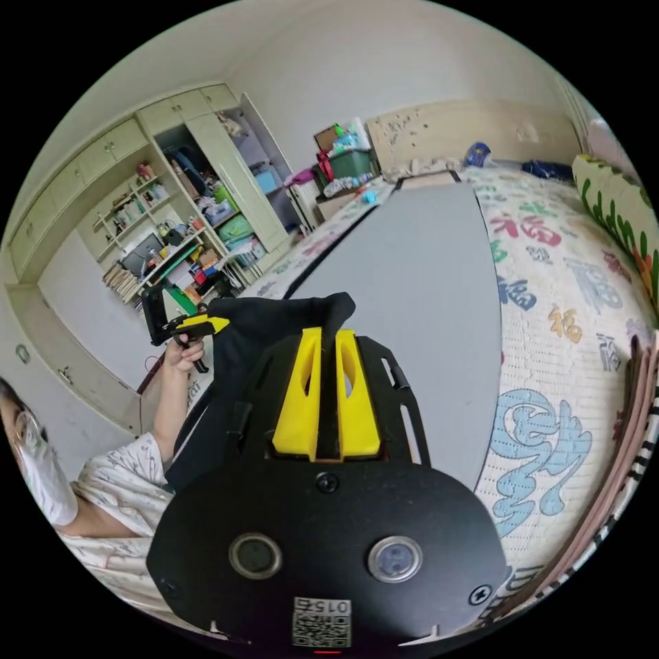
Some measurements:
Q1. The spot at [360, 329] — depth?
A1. 30.2 cm

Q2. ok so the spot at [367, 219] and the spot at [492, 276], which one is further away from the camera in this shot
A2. the spot at [367, 219]

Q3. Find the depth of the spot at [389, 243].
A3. 45.8 cm

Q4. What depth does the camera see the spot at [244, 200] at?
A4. 172.9 cm

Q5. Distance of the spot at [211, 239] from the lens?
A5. 164.5 cm

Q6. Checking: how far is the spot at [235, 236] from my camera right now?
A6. 183.3 cm

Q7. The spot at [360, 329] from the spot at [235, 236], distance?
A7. 216.9 cm

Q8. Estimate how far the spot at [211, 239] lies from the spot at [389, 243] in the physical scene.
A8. 196.4 cm

